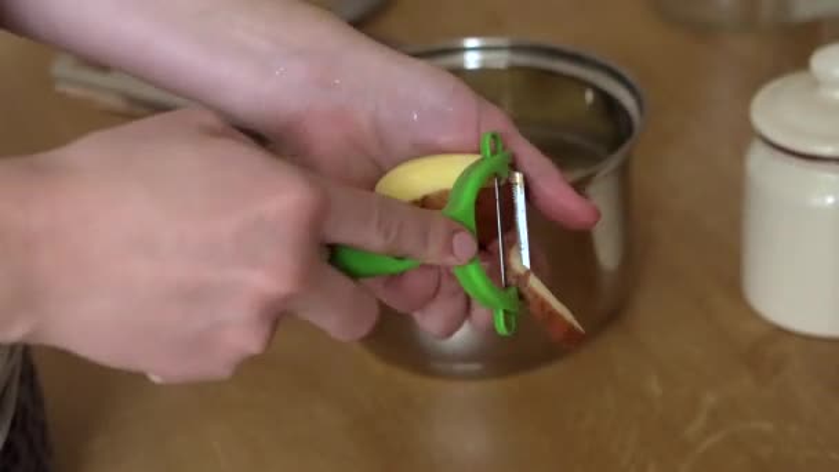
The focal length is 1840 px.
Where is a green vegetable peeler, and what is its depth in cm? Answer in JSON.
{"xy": [467, 218], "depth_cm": 79.7}
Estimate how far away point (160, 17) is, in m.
0.88
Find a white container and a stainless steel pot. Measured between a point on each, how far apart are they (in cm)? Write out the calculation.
White container: pixel (795, 200), depth ≈ 88.7 cm
Stainless steel pot: pixel (587, 156), depth ≈ 99.2 cm
Difference in the image plane ≈ 9.4 cm
Depth difference = 99.2 − 88.7 = 10.5 cm
Distance = √(difference in the image plane² + depth difference²) = √(9.4² + 10.5²) = 14.1 cm
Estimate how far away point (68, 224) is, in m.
0.71
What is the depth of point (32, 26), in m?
0.89
